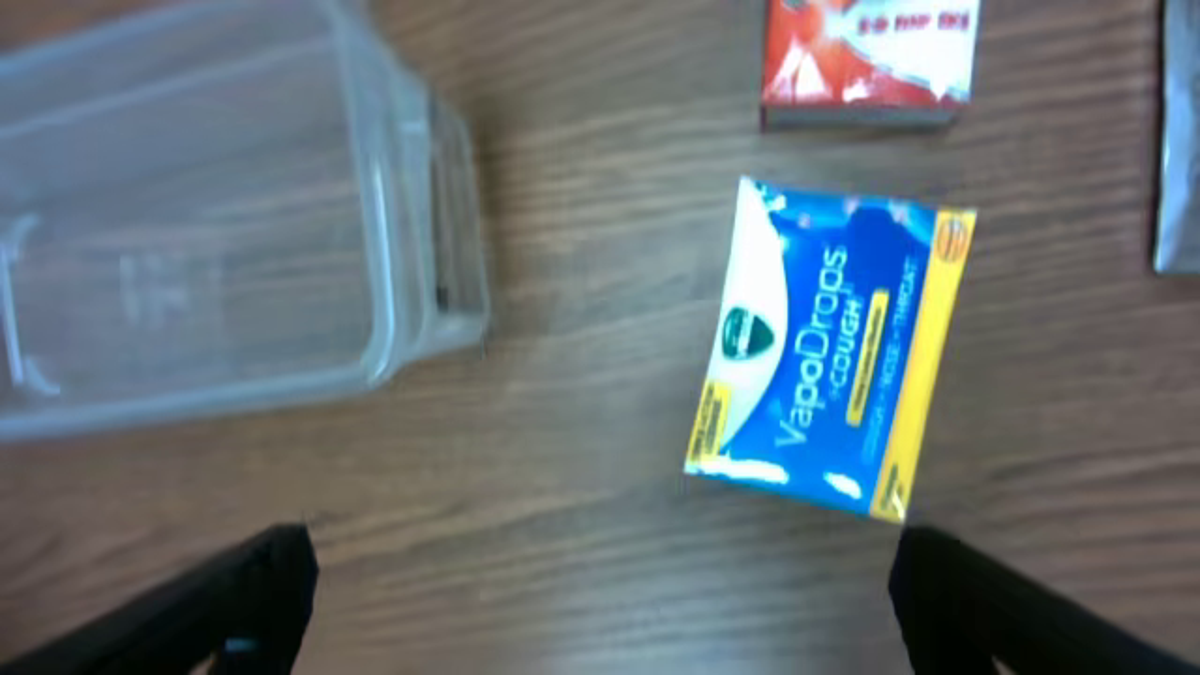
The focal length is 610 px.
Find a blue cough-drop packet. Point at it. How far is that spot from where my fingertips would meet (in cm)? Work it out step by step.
Where the fingertips would meet: pixel (593, 558), depth ≈ 9.5 cm
Blue cough-drop packet: pixel (831, 351), depth ≈ 21.6 cm
Ahead = object depth − fingertip depth = 21.6 − 9.5 = 12.1 cm
Right of the fingertips ≈ 8.4 cm
Down from the fingertips ≈ -2.9 cm
Straight-line distance = √(ahead² + right² + down²) = √(12.1² + 8.4² + (-2.9)²) = 15.0 cm
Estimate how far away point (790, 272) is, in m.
0.218
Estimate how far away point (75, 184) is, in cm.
33.3
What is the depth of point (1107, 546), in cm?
22.7
